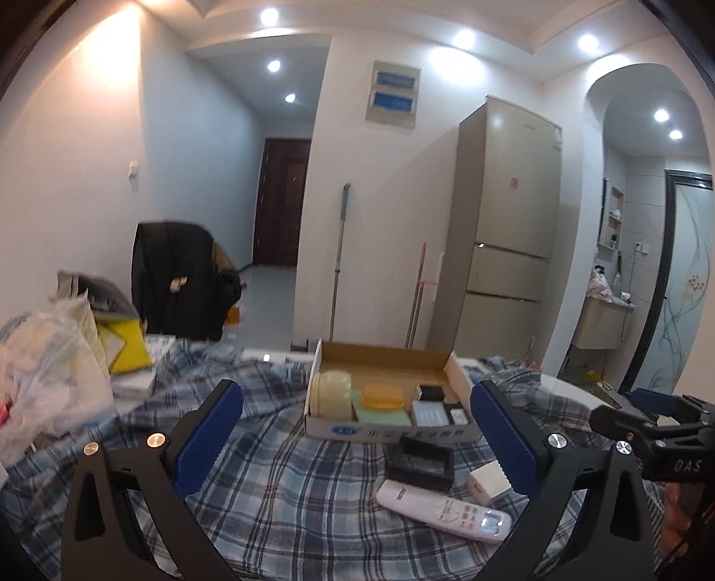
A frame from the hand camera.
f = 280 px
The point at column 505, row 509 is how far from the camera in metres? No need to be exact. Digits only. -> 0.2
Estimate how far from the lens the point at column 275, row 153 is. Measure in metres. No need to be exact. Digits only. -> 3.8
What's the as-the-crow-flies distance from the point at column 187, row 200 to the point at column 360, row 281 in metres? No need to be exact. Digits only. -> 1.9
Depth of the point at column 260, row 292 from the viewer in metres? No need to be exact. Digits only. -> 3.1
